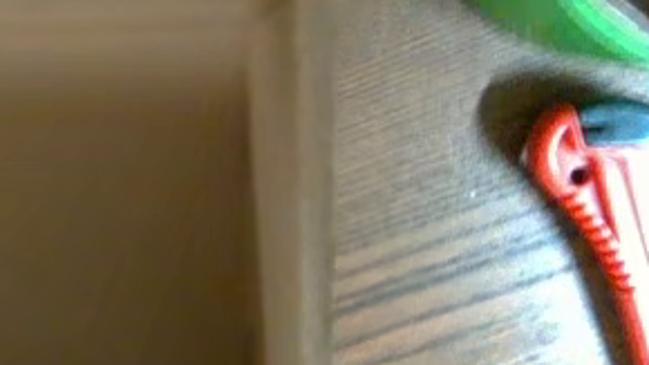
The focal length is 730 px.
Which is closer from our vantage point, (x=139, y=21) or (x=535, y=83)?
(x=139, y=21)

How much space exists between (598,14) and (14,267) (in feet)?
0.527

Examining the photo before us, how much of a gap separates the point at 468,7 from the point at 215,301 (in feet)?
0.351

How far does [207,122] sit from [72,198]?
44 mm

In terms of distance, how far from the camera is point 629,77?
21.3 centimetres

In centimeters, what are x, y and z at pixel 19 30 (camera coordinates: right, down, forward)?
(-8.2, -4.1, 18.5)

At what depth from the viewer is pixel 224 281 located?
0.686 ft

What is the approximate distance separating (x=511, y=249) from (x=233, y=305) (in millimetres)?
81

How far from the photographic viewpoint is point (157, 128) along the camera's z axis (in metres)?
0.197

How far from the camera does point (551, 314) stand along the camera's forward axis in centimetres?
22.6

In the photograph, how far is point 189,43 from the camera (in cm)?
19.3

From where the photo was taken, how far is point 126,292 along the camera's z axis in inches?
8.09

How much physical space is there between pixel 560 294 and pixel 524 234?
22 millimetres

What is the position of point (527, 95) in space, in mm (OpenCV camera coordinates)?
(54, -24, 210)

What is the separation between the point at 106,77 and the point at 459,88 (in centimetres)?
9.7

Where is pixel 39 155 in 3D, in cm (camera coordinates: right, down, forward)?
(-8.0, -0.7, 19.3)

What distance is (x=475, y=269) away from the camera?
0.720 ft

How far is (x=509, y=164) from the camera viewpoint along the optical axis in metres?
0.214

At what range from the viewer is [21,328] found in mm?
203
